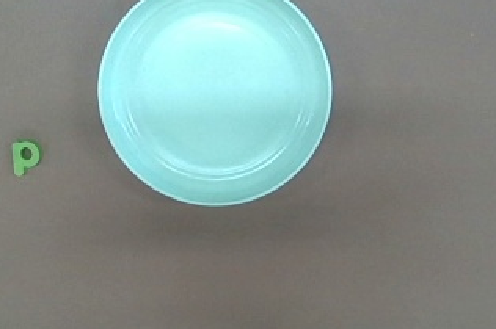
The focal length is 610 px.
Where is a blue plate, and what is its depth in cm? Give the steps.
Location: (212, 90)
Edge pixels: (98, 90), (330, 90)
Span in pixels = 330 - 98 = 232 px
Real span ≈ 19.8 cm
Distance from the camera = focal length × real span / span in pixels = 610 × 19.8 / 232 = 52.1 cm
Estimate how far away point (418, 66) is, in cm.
53.7
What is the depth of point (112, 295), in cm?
59.3
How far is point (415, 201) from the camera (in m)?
0.568
